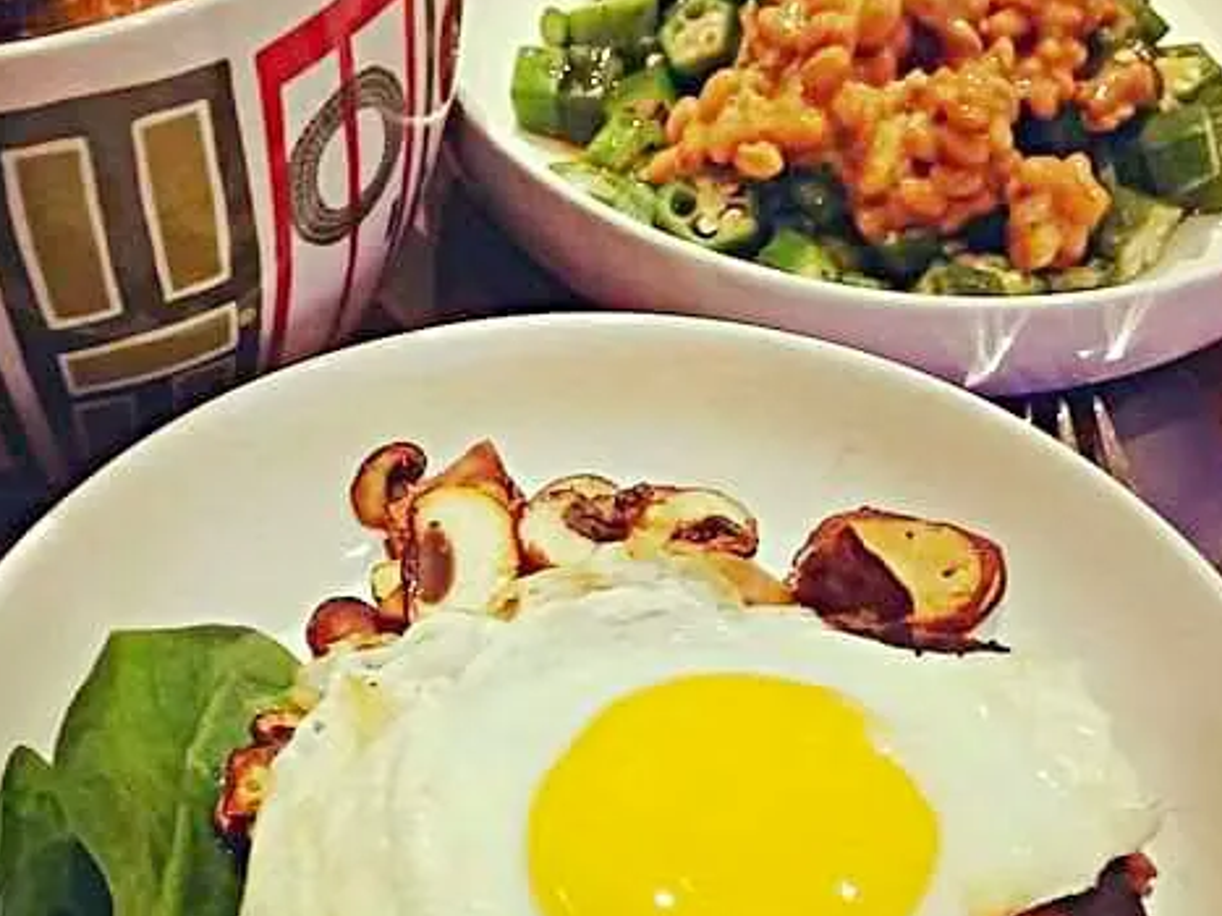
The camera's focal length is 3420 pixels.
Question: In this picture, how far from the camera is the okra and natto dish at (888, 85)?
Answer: Depth: 59.3 cm.

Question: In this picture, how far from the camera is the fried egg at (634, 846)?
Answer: Depth: 44.6 cm.

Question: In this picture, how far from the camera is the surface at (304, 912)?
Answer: Depth: 44.4 cm.

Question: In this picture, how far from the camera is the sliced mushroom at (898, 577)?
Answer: Depth: 49.7 cm.

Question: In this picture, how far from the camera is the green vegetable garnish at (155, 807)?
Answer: Depth: 46.1 cm.

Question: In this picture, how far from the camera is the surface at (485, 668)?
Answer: Depth: 47.0 cm.

